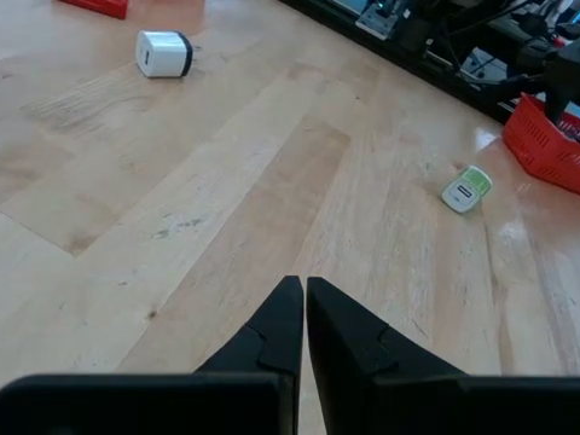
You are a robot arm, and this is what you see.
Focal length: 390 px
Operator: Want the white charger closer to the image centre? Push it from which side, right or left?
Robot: Left
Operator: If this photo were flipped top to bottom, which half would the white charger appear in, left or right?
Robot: Left
